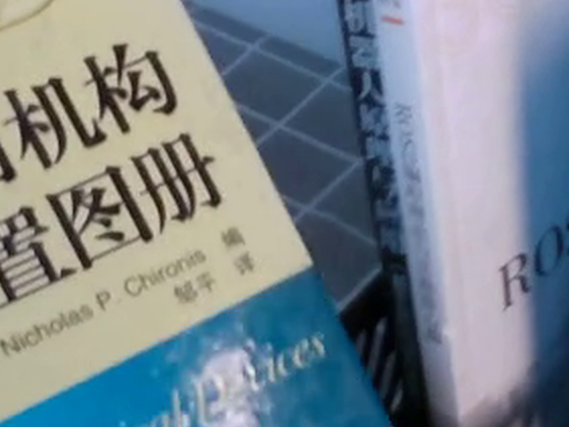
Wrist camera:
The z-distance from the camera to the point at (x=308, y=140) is 59 cm.
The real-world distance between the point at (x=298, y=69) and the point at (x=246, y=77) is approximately 3 cm.
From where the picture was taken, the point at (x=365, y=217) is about 55 cm away.
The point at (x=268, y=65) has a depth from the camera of 63 cm.
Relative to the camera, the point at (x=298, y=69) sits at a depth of 63 cm.
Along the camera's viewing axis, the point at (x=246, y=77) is 62 cm out.
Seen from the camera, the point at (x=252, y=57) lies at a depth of 64 cm.
